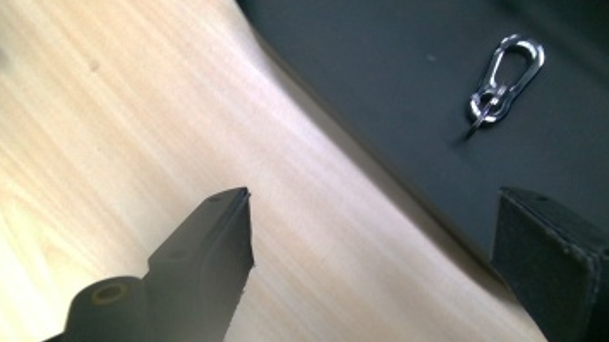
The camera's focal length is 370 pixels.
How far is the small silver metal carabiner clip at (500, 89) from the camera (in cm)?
17.5
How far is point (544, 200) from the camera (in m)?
0.090
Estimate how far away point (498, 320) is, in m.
0.168
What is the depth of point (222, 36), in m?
0.199
